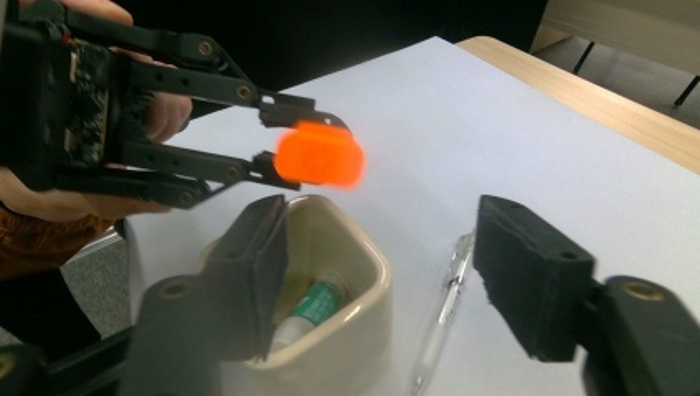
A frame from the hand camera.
From the camera's view, does putting your hand on the right side of the pen at x=456, y=279 and pushing move the pen at x=456, y=279 toward the orange cap at x=319, y=157?
[A] yes
[B] no
A
At a constant speed, which of the orange cap at x=319, y=157 or the pen at x=456, y=279 would the camera reach sooner if heading straight for it?
[A] the orange cap
[B] the pen
A
Moving at the same steady speed straight from the camera, which could the gripper reach first, the orange cap at x=319, y=157 or the pen at x=456, y=279?
[A] the orange cap
[B] the pen
A
Sweeping your eyes across the image from left to right, which do you reach first, the orange cap at x=319, y=157 or the pen at x=456, y=279?
[A] the pen
[B] the orange cap
B
